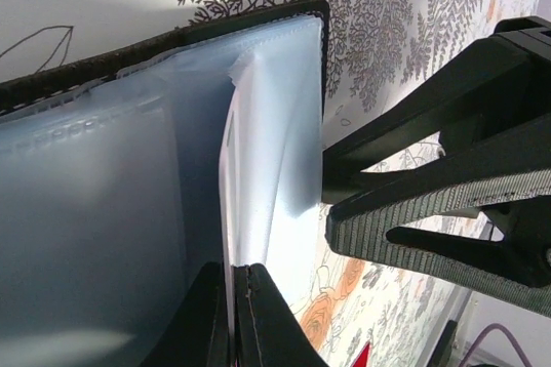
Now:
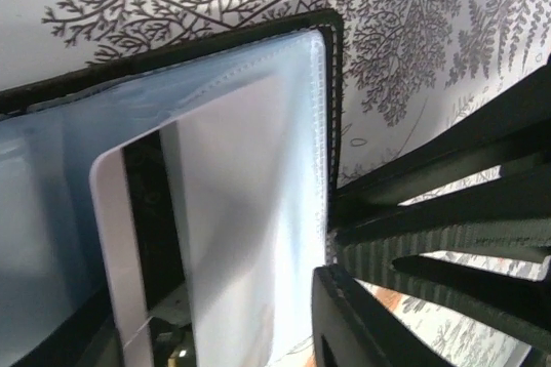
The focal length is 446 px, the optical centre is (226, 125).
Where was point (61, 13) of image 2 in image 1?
out of view
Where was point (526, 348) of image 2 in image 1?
[438, 335]
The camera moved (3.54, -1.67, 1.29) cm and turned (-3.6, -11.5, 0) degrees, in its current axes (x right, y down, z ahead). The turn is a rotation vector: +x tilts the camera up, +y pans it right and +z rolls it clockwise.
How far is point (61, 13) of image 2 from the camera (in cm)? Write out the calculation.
Same point in image 1: out of view, so can't triangulate
Estimated depth ≈ 7.3 cm
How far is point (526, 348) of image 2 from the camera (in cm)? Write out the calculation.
Same point in image 1: (438, 335)
Lens distortion: small
Without the rotation = (438, 335) rotated by (3.6, 11.5, 0) degrees = (552, 326)
Disparity in x = 552 - 526 = 26 px
Pixels from centre = 552 - 226 = 326 px
Depth = (focal length * move right - pixels from centre * move ahead) / disparity = (446 * 3.54 - 326 * 1.29) / 26 = (1578.84 - 420.54) / 26 = 1158.3 / 26 = 44.5 cm
